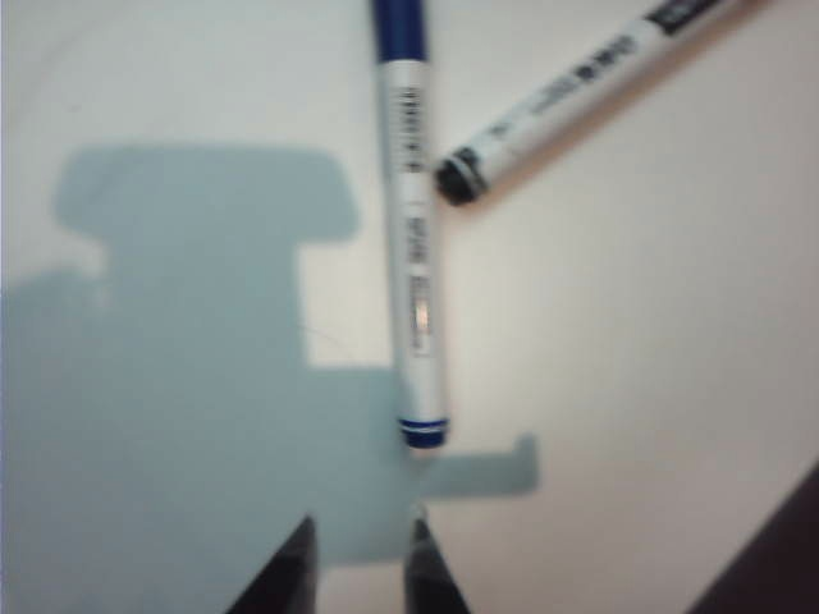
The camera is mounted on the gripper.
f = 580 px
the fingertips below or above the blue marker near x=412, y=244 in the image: below
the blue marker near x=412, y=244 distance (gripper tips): 10 centimeters
